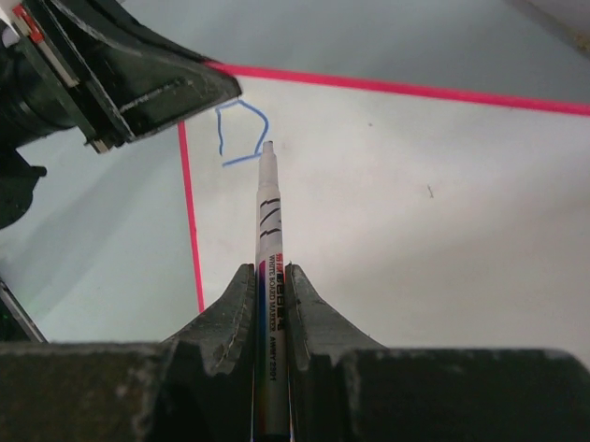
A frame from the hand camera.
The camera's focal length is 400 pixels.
<question>Give an estimate of the distance between the surface at (422, 262) and the white whiteboard marker @ (267, 213).
A) 199 millimetres
B) 123 millimetres</question>
<answer>A</answer>
<question>Compare the surface at (347, 246) with the white whiteboard marker @ (267, 213): which one is closer to the camera?
A) the surface at (347, 246)
B) the white whiteboard marker @ (267, 213)</question>
<answer>B</answer>
<question>distance the surface at (172, 321) and the surface at (79, 319)
A) 119 millimetres
B) 258 millimetres</question>
<answer>A</answer>
<question>I'd like the distance from the camera to the surface at (422, 262).
A) 117 millimetres
B) 535 millimetres
C) 194 millimetres
D) 322 millimetres</question>
<answer>D</answer>
<question>The surface at (296, 249) to the surface at (7, 279), how far?
A) 401 millimetres
B) 648 millimetres</question>
<answer>A</answer>
<question>I'm trying to figure out how much farther back the surface at (79, 319) is than the surface at (296, 249). Any idea?
A) 284 millimetres
B) 135 millimetres</question>
<answer>B</answer>
